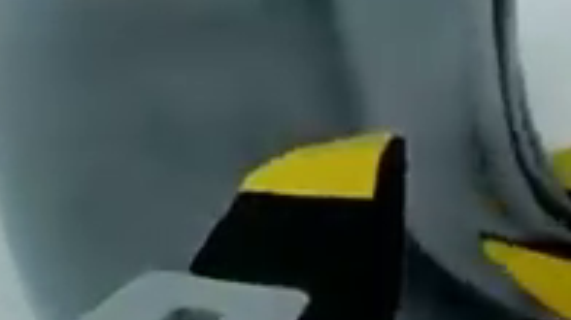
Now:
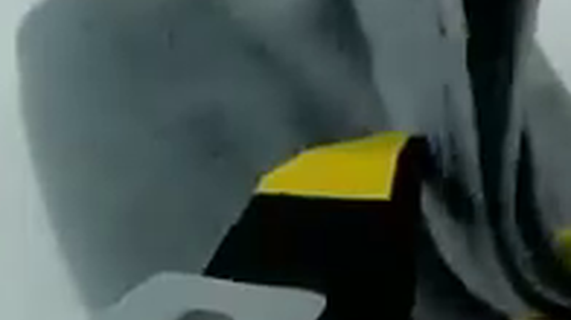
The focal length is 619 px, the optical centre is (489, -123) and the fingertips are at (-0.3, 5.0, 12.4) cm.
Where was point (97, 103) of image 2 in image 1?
[56, 98]
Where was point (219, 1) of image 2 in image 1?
out of view
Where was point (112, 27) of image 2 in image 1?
[75, 20]
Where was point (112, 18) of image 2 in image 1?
[76, 10]
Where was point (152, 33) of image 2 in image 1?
[117, 28]
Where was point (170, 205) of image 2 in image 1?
[130, 205]
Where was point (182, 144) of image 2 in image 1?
[144, 143]
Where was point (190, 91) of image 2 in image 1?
[154, 88]
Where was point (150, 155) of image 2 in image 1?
[109, 154]
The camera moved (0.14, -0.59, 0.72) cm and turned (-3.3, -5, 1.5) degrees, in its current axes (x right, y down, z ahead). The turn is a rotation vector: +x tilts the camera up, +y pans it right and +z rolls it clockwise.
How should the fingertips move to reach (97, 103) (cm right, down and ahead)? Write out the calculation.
In image 1: (56, 98)
Lens distortion: too large to triangulate
Estimated depth ≈ 14.0 cm
Right of the camera ≈ -11.0 cm
Down from the camera ≈ 6.4 cm
Offset = (right, down, depth) - fingertips = (-11.0, 6.4, 14.0) - (-0.3, 5.0, 12.4) = (-10.7, 1.4, 1.6) cm
Would closing now pinch that exact spot? no
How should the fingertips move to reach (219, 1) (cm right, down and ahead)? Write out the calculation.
In image 1: out of view, so can't triangulate
Estimated depth ≈ 15.2 cm
Right of the camera ≈ -7.2 cm
Down from the camera ≈ 3.3 cm
Offset = (right, down, depth) - fingertips = (-7.2, 3.3, 15.2) - (-0.3, 5.0, 12.4) = (-6.9, -1.7, 2.8) cm
Would closing now pinch that exact spot? no
